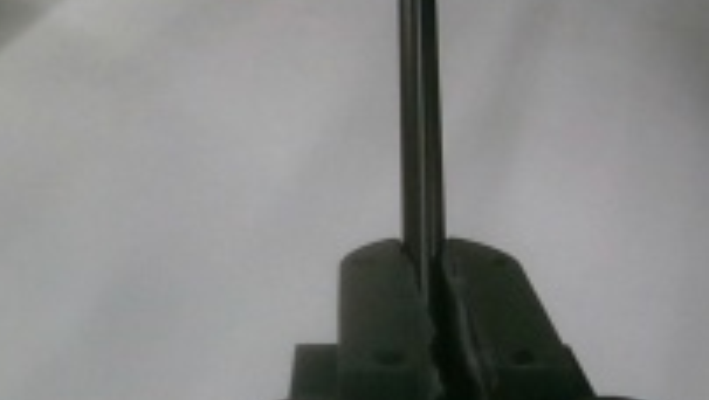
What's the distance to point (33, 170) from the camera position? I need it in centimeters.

24.8 cm

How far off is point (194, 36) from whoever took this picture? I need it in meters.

0.310 m

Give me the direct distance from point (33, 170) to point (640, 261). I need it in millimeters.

208 mm

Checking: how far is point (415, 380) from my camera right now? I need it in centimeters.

7.4 cm

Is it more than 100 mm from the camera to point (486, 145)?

yep

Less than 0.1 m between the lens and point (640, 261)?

nope

